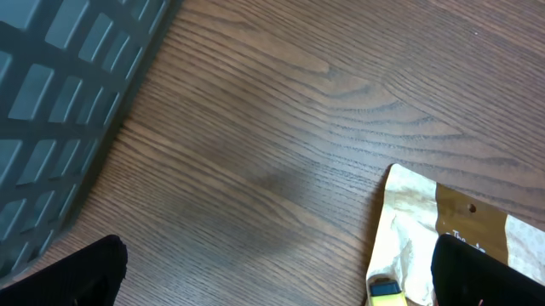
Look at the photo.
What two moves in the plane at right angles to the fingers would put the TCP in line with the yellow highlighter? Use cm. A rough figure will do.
9 cm right; 11 cm down

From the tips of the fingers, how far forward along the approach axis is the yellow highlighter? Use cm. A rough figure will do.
Approx. 7 cm

